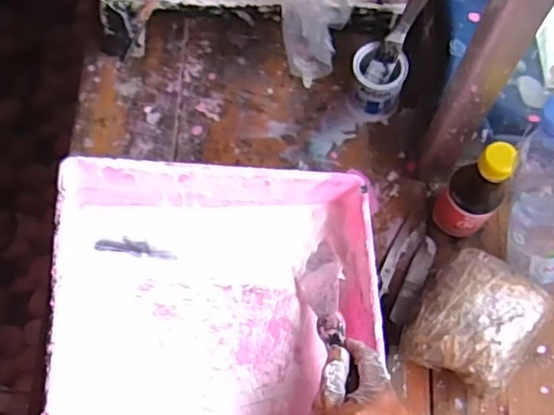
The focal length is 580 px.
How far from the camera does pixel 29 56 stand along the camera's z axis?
1.57 m

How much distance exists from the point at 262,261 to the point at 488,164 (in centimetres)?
22.6

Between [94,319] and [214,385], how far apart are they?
11.6 centimetres

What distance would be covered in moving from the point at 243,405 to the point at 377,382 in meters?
0.13

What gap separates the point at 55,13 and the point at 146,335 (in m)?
1.32

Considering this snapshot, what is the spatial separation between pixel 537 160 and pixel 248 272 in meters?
0.27

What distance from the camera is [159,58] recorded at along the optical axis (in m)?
0.70

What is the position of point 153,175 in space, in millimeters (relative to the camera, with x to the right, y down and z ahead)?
(-112, -27, 536)

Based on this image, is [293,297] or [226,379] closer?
[226,379]

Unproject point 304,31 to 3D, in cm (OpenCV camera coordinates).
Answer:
(2.6, -16.3, 58.2)

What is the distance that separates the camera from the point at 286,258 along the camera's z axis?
57.9 centimetres

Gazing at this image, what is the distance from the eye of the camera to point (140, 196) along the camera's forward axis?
1.839ft

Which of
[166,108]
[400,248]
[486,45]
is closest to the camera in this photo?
[486,45]

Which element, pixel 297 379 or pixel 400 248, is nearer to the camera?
pixel 297 379

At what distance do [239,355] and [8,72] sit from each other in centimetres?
132.5

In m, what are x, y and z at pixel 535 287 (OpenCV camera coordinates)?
(0.235, 0.073, 0.527)

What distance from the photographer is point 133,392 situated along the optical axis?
0.46 meters

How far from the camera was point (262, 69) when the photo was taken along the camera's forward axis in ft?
2.31

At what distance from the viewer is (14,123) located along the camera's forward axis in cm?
152.2

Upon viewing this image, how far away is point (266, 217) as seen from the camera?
0.60 m

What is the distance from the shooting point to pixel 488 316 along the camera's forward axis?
0.51 metres

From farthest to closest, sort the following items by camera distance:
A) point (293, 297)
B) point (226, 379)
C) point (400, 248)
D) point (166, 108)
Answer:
point (166, 108) → point (400, 248) → point (293, 297) → point (226, 379)

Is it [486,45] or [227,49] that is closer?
[486,45]
